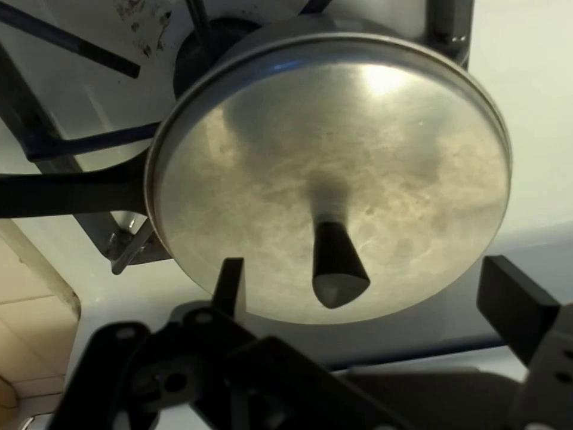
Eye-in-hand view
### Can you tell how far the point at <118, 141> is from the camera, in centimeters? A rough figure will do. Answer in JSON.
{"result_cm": 24}

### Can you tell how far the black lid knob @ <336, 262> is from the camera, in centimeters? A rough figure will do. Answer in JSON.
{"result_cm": 17}

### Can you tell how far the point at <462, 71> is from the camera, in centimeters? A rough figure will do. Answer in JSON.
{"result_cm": 16}

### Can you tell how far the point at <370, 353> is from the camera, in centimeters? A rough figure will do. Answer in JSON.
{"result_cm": 44}

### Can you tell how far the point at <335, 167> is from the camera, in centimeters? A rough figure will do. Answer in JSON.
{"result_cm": 17}

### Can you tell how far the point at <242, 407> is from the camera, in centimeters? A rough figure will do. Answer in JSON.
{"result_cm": 10}

